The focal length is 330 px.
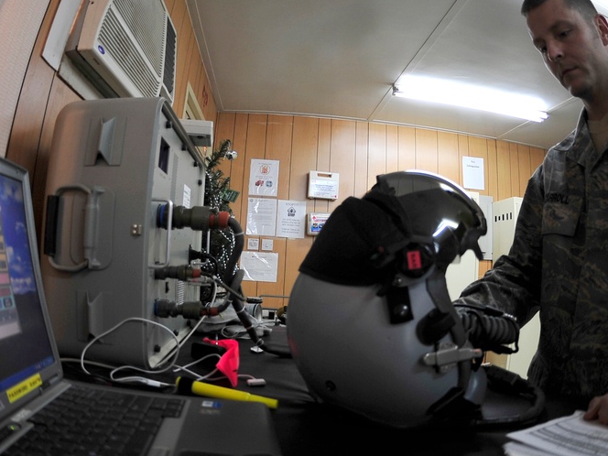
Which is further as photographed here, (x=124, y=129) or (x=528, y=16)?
(x=528, y=16)

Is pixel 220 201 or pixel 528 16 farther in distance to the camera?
pixel 220 201

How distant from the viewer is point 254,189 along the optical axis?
9.73 ft

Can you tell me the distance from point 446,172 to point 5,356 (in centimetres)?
344

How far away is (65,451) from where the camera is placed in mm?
255

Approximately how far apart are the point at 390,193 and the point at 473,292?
17.8 inches

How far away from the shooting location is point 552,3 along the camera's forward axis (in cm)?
87

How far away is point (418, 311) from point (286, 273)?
2.52m

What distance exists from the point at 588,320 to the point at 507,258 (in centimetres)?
21

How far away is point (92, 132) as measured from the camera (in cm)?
64

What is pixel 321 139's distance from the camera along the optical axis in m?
3.06

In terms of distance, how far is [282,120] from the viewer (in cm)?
306

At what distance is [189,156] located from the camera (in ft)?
2.98

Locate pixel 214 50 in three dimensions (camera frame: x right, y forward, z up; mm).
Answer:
(-604, 2241, 1179)

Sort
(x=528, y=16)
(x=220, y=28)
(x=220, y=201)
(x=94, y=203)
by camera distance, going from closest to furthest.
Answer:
1. (x=94, y=203)
2. (x=528, y=16)
3. (x=220, y=201)
4. (x=220, y=28)

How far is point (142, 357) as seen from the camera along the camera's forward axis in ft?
1.85

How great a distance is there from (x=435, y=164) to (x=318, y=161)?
1.15 m

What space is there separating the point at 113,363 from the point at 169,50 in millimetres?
1262

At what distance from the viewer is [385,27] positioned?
77.5 inches

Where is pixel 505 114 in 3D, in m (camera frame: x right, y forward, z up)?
(1.68, 2.87, 0.94)

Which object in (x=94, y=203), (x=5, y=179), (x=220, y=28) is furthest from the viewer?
(x=220, y=28)

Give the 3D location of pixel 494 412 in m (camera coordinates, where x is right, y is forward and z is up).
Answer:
(0.28, 0.48, -0.27)

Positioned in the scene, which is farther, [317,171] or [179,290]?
[317,171]
